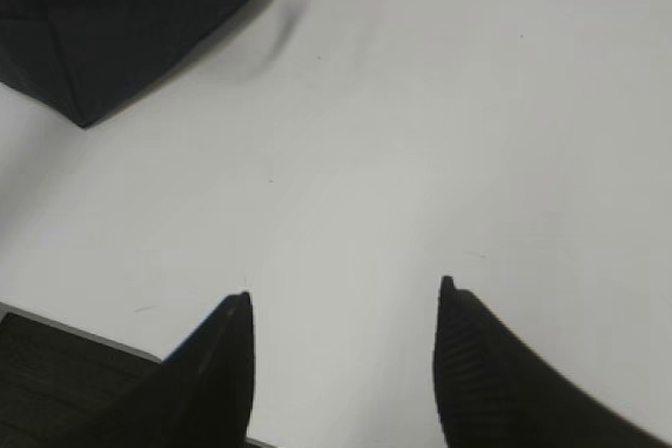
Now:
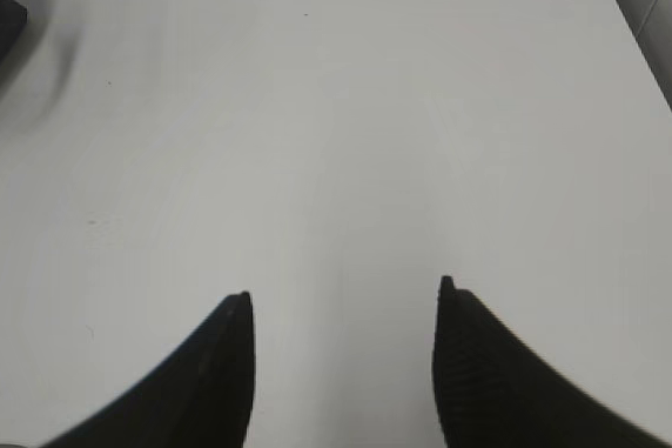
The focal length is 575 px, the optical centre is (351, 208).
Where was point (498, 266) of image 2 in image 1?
[663, 355]
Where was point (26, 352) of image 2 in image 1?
[187, 278]
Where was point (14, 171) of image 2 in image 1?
[219, 115]
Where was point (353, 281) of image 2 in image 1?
[497, 316]
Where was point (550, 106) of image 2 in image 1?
out of view
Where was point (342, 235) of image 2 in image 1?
[499, 266]
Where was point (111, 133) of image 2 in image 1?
[308, 103]
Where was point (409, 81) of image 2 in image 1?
[614, 129]
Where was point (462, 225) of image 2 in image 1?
[633, 297]
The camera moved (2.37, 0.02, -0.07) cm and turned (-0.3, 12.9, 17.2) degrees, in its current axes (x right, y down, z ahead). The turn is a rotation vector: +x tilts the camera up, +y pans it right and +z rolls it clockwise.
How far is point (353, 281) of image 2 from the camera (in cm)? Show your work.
In image 1: (497, 316)
Lens distortion: small
With the camera's turn undone = (497, 316) rotated by (0.3, -12.9, -17.2) degrees = (390, 282)
Shift in x = 390 - 353 = 37 px
Pixels from centre = 390 - 351 = 39 px
Depth = (focal length × move right - pixels from centre × move ahead) / shift = (575 × 2.37 - 39 × (-0.07)) / 37 = (1362.75 - (-2.73)) / 37 = 1365.48 / 37 = 36.9 cm
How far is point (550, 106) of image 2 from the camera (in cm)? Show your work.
In image 1: out of view, so can't triangulate
Depth ≈ 45.2 cm
